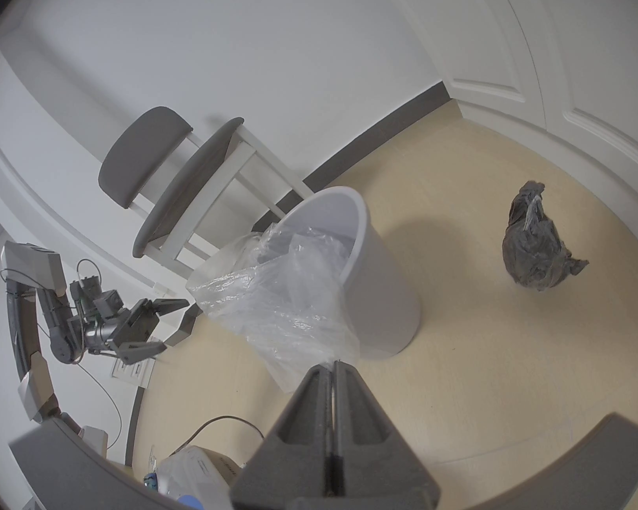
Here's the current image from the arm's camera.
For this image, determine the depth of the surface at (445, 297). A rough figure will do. 313mm
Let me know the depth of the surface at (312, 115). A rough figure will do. 732mm
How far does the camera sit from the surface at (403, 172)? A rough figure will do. 591mm
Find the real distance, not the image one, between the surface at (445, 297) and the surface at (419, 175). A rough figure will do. 387mm
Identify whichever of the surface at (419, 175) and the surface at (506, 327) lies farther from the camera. the surface at (419, 175)
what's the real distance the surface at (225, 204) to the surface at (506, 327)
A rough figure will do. 1168mm
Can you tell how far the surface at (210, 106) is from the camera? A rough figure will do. 679mm
